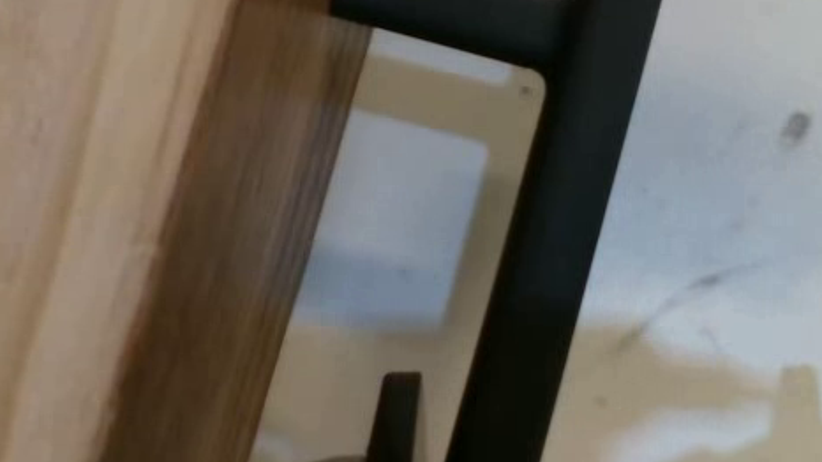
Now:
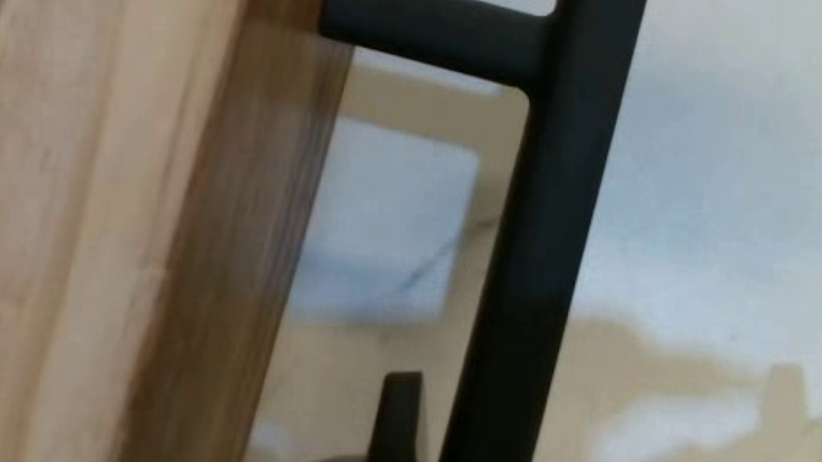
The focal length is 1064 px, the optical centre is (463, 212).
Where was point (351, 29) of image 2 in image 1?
moved
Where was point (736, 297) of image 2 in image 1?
out of view
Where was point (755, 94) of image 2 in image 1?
out of view
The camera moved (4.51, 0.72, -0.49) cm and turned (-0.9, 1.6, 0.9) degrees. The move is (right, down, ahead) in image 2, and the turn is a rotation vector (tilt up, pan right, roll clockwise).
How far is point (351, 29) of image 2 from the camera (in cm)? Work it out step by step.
In image 1: it moved, so can't triangulate
Depth ≈ 17.3 cm
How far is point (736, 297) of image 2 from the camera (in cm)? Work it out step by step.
In image 1: out of view, so can't triangulate
Depth ≈ 25.9 cm
